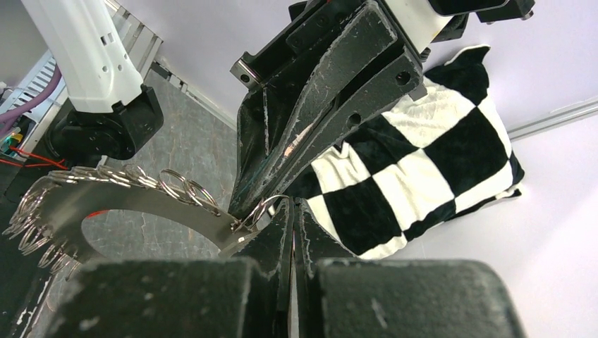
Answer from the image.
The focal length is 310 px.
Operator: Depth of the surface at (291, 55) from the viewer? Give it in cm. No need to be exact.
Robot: about 18 cm
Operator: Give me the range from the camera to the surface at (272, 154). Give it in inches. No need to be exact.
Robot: about 6 in
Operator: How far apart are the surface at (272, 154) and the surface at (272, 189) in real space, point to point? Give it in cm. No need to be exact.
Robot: about 2 cm
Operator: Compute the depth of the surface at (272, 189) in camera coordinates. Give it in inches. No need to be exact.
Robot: about 6 in
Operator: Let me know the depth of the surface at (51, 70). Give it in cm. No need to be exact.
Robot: about 42 cm
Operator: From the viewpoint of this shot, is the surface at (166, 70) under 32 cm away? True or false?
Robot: false
